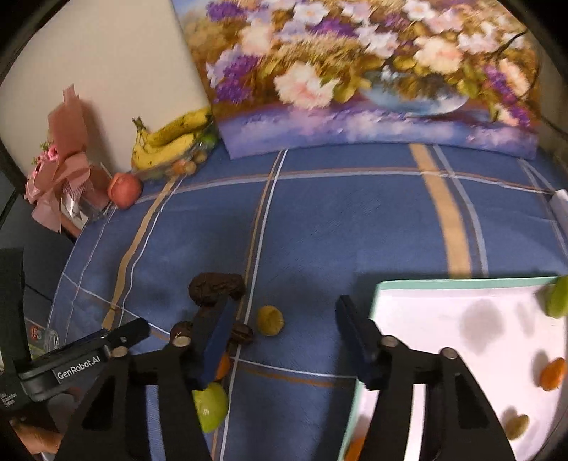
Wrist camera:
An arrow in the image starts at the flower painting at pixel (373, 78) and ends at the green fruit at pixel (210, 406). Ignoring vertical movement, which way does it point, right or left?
left
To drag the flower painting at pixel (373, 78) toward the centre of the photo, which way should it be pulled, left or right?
left
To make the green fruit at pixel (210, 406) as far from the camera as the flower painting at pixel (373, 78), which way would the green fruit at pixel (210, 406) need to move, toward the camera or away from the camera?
away from the camera
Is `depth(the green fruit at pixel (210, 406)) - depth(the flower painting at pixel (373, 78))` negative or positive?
negative
